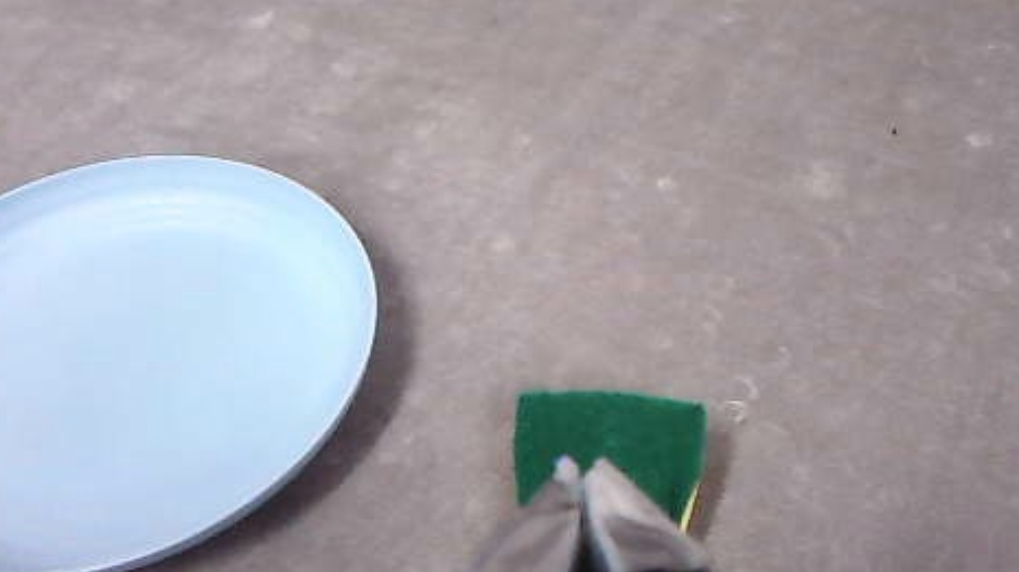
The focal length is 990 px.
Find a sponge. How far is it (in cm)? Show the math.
Location: (647, 435)
Edges: (515, 439), (702, 464)
Size in the image = √((702 − 515)² + (464 − 439)²) = 189 px
Real size ≈ 6.6 cm
Depth = focal length × real size / size in the image = 990 × 6.6 / 189 = 34.6 cm
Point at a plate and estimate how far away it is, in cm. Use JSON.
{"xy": [121, 351], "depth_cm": 40.1}
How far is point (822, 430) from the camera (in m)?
0.39
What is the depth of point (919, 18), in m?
0.57
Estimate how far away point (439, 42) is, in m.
0.55
